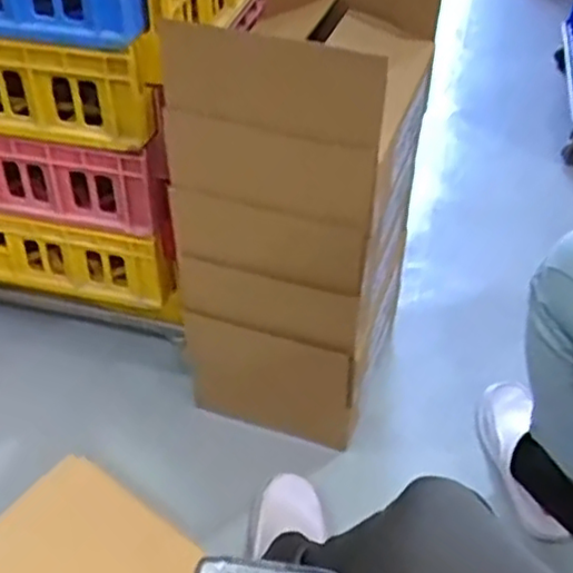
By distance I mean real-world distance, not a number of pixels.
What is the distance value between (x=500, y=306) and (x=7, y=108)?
92.4 centimetres

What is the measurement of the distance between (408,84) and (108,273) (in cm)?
56.5

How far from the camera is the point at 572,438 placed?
979 mm

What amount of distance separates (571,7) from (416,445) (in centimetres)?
146.3

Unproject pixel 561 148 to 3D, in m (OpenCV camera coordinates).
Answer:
(0.673, -0.339, 1.823)

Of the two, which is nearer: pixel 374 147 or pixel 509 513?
pixel 374 147

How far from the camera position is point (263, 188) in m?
0.91

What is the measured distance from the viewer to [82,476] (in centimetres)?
80.2

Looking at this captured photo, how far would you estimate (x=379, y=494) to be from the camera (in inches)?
47.90

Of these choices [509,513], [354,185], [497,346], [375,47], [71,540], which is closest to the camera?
[71,540]

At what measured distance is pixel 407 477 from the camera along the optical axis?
4.017ft

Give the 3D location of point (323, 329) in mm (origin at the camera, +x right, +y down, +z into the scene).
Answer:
(51, 61, 1043)

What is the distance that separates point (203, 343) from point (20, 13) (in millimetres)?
533

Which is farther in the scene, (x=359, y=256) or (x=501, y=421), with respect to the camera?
(x=501, y=421)

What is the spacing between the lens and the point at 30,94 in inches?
38.76

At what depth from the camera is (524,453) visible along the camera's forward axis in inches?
44.74

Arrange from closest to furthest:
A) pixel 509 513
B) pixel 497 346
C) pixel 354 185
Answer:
pixel 354 185 < pixel 509 513 < pixel 497 346

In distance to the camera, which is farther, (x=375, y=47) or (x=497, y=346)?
(x=497, y=346)

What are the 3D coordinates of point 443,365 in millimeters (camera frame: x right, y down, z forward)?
(283, 142, 1347)

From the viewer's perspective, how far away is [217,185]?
0.93m

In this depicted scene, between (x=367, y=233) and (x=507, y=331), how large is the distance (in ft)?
1.80

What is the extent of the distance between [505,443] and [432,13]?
648 mm

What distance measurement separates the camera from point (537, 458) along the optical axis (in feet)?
3.65
